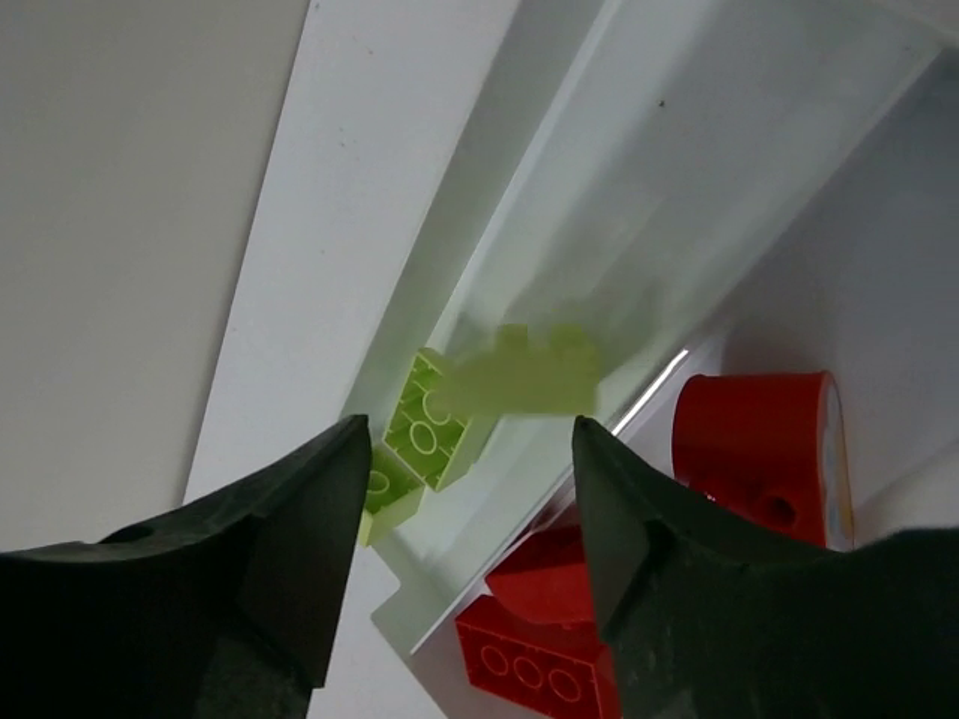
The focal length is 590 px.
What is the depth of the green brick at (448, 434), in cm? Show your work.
Physical size ~ 3.8 cm
Endpoints: (403, 389), (474, 460)
Size in pixels = sqrt((474 - 403)**2 + (460 - 389)**2) = 100 px
Distance = focal length * physical size / size in pixels = 590 * 3.8 / 100 = 22.4 cm
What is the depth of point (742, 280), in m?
0.155
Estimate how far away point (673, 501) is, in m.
0.091
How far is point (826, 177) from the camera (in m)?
0.136
